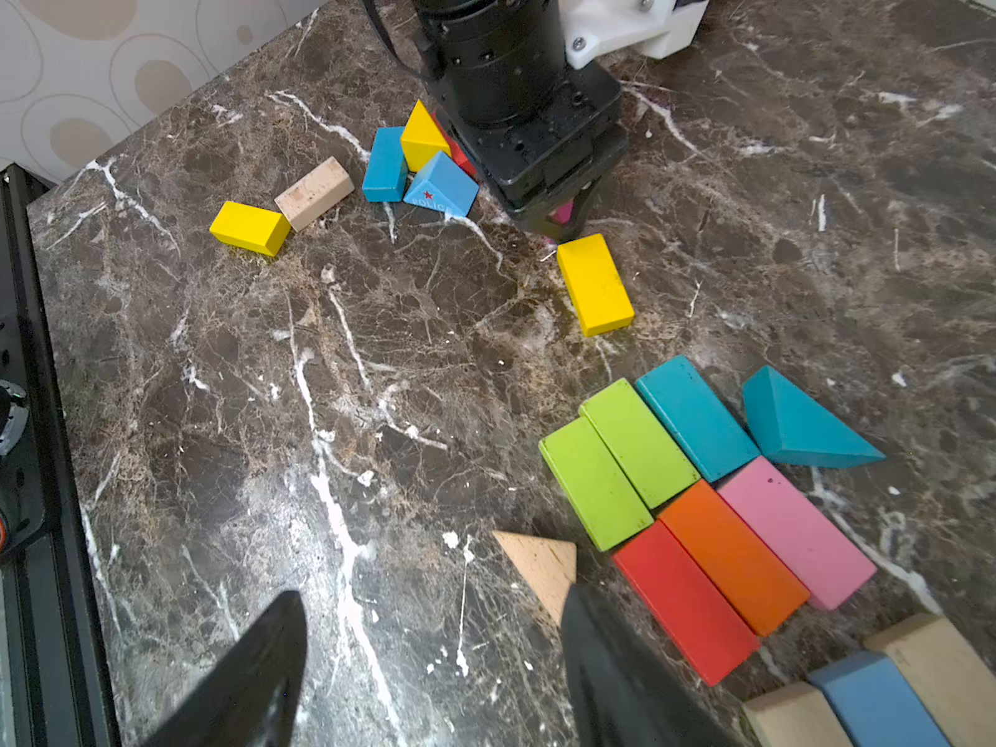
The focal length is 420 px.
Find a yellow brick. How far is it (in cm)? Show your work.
Pixel: (585, 260)
Edge pixels: (579, 240), (611, 330)
Apparent span = sqrt((611 - 579)^2 + (330 - 240)^2) = 96 px
Actual span: about 6.1 cm
Distance from the camera = focal length * actual span / apparent span = 420 * 6.1 / 96 = 26.7 cm
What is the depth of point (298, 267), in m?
0.332
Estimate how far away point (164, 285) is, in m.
0.357
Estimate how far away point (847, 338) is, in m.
0.234
